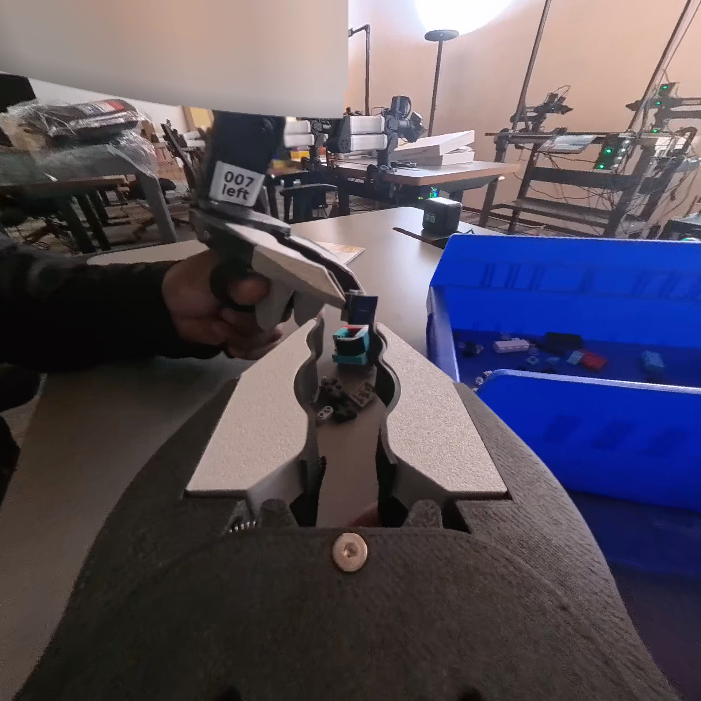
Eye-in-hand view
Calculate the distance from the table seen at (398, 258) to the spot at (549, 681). 0.532 m
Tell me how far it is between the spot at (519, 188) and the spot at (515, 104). 0.863 m
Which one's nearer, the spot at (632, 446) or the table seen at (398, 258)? the spot at (632, 446)
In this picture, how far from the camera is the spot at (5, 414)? 0.306 m
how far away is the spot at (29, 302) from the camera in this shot 0.245 m
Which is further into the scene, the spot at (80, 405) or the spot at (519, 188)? the spot at (519, 188)
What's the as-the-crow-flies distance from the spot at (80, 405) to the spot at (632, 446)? 0.390 m
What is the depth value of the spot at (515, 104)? 3.237 m
